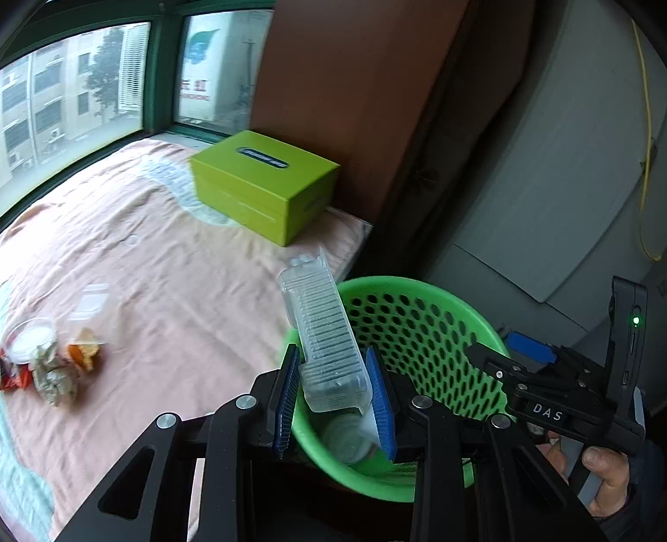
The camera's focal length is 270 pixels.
Is it more than 0.055 m from the camera to the surface at [318, 342]? Answer: Yes
how far away is the surface at [295, 429] from the camera in this shot
Tell me briefly. Answer: About 0.194 m.
Compute the depth of the surface at [442, 376] in camera coordinates. Tell me briefly. Answer: Maybe 0.368 m.
Could you estimate how much farther the surface at [535, 158] is from the camera than the surface at [174, 264]? Answer in a sentence. Answer: The surface at [535, 158] is 0.128 m farther back.
How far does the surface at [395, 88] lie from the point of view of this shot? Answer in a sentence. Answer: It's about 0.326 m away.
How far is the surface at [156, 280] from me, looking through this camera? Answer in a sentence. Answer: It's 0.293 m away.
How much distance lies between the surface at [442, 376] and the surface at [535, 158], point to point? Tell me briefly. Answer: Estimated: 0.529 m.
